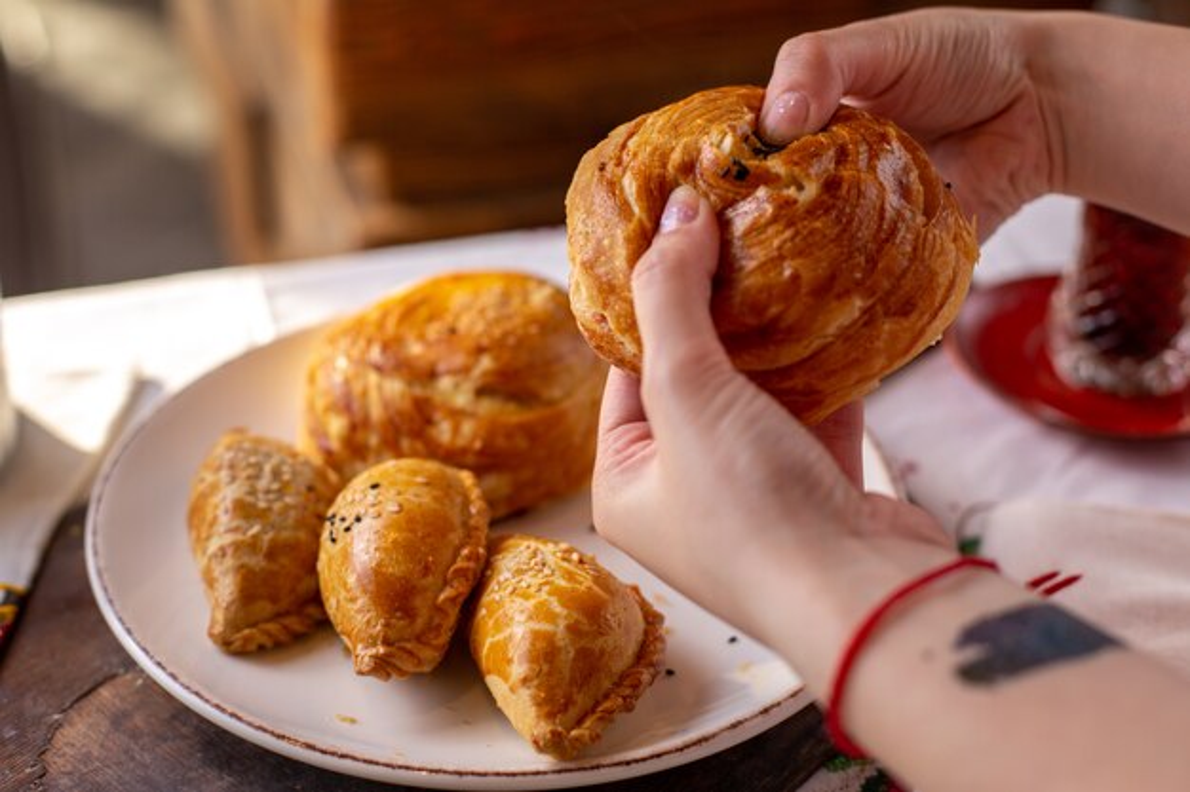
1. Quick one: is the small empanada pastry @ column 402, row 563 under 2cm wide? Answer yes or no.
No.
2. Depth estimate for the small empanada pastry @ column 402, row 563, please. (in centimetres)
Roughly 57.5cm.
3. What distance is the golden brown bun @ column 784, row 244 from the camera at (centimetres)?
Roughly 51.7cm.
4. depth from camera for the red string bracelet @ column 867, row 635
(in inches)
Roughly 18.1in.
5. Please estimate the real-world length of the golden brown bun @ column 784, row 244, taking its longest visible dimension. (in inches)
Roughly 4.3in.
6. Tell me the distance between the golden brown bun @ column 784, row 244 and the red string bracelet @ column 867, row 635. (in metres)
Roughly 0.113m.
